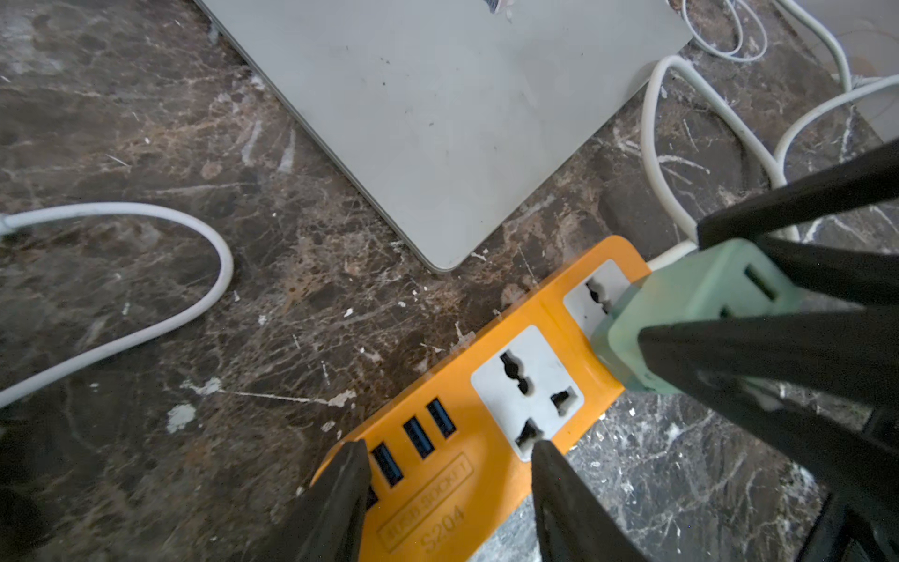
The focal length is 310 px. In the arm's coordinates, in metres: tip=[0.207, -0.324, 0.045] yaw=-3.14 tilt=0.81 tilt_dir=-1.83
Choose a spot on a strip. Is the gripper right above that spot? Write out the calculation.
Strip: pixel (438, 491)
Going straight down, the gripper lands at: (439, 454)
Error right in the image ≈ 0.000 m
Error up in the image ≈ -0.009 m
Image right, in the arm's axes = (cos(yaw), sin(yaw)) = (cos(-3.14), sin(-3.14)) = (-1.000, -0.002)
Image up, in the arm's axes = (-sin(yaw), cos(yaw)) = (0.002, -1.000)
Move = error right × image right + error up × image up = 0.000 × (-1.000, -0.002) + (-0.009) × (0.002, -1.000) = (0.000, 0.009) m
Target = tip + move = (0.207, -0.324) + (0.000, 0.009) = (0.207, -0.315) m
Length of the move = √(0.000² + 0.009²) = 0.009 m
Lined up (within 0.02 m)? 0.009 < 0.02, so yes
